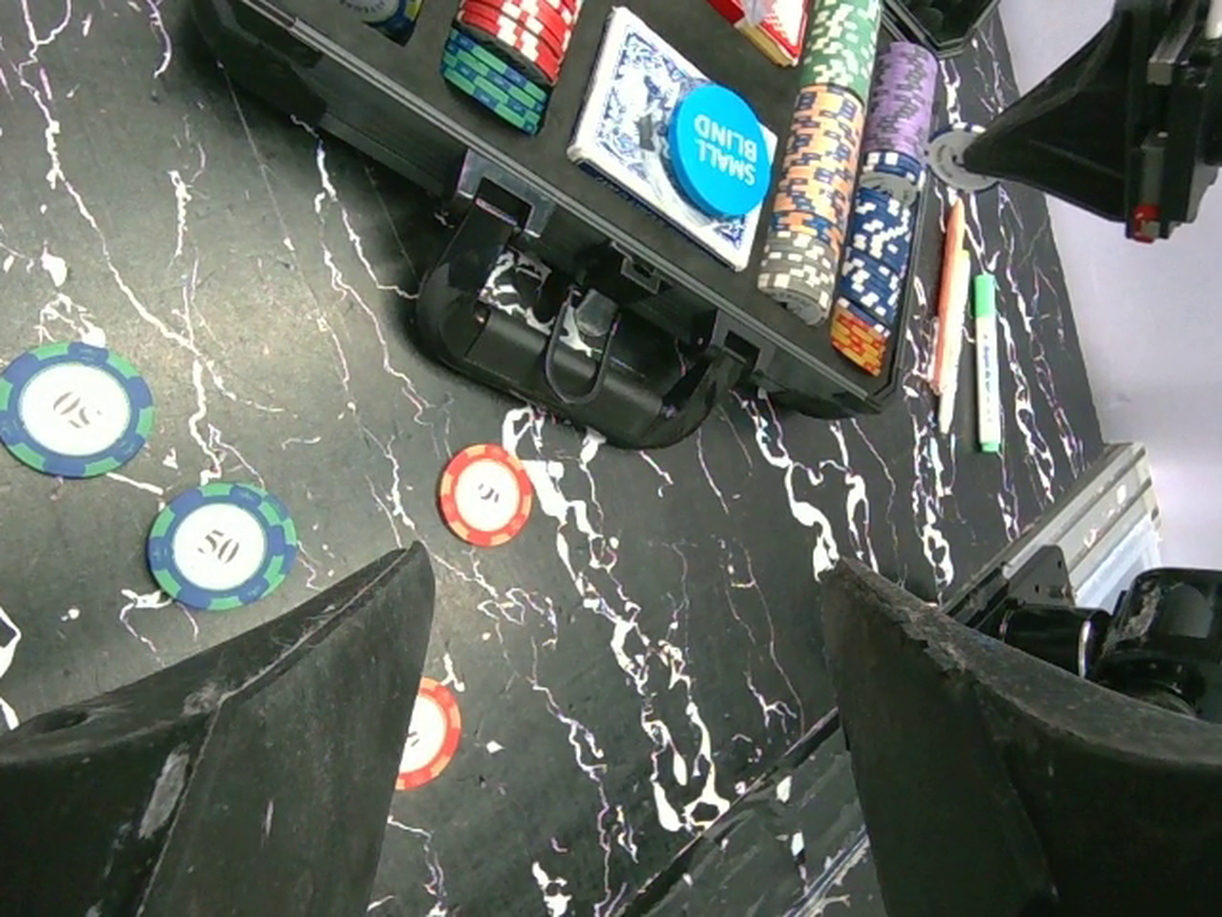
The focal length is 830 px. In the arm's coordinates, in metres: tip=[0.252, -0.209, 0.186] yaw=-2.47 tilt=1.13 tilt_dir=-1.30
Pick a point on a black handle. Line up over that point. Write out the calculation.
Black handle: at (478, 339)
Going straight down, the gripper lands at: (305, 561)
Error right in the image: about 0.052 m
Error up in the image: about 0.081 m
Image right, in the arm's axes = (cos(yaw), sin(yaw)) = (cos(-2.47), sin(-2.47)) = (-0.783, -0.622)
Image up, in the arm's axes = (-sin(yaw), cos(yaw)) = (0.622, -0.783)
Move = error right * image right + error up * image up = 0.052 * (-0.783, -0.622) + 0.081 * (0.622, -0.783) = (0.010, -0.096) m
New position = tip + move = (0.252, -0.209) + (0.010, -0.096) = (0.262, -0.305) m
Length of the move = sqrt(0.010^2 + (-0.096)^2) = 0.097 m
Lined up already (within 0.02 m)? 0.097 >= 0.02, so no
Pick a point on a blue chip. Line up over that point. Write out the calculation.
Blue chip: at (713, 134)
Going straight down, the gripper lands at: (305, 561)
Error right in the image: about 0.118 m
Error up in the image: about 0.160 m
Image right, in the arm's axes = (cos(yaw), sin(yaw)) = (cos(-2.47), sin(-2.47)) = (-0.783, -0.622)
Image up, in the arm's axes = (-sin(yaw), cos(yaw)) = (0.622, -0.783)
Move = error right * image right + error up * image up = 0.118 * (-0.783, -0.622) + 0.160 * (0.622, -0.783) = (0.007, -0.199) m
New position = tip + move = (0.252, -0.209) + (0.007, -0.199) = (0.259, -0.408) m
Length of the move = sqrt(0.007^2 + (-0.199)^2) = 0.199 m
Lined up already (within 0.02 m)? 0.199 >= 0.02, so no
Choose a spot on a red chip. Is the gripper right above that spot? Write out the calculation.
Red chip: at (438, 721)
Going straight down, the gripper lands at: (305, 561)
Error right in the image: about 0.050 m
Error up in the image: about -0.059 m
Image right, in the arm's axes = (cos(yaw), sin(yaw)) = (cos(-2.47), sin(-2.47)) = (-0.783, -0.622)
Image up, in the arm's axes = (-sin(yaw), cos(yaw)) = (0.622, -0.783)
Move = error right * image right + error up * image up = 0.050 * (-0.783, -0.622) + (-0.059) * (0.622, -0.783) = (-0.076, 0.015) m
New position = tip + move = (0.252, -0.209) + (-0.076, 0.015) = (0.176, -0.194) m
Length of the move = sqrt((-0.076)^2 + 0.015^2) = 0.077 m
Lined up (within 0.02 m)? 0.077 >= 0.02, so no
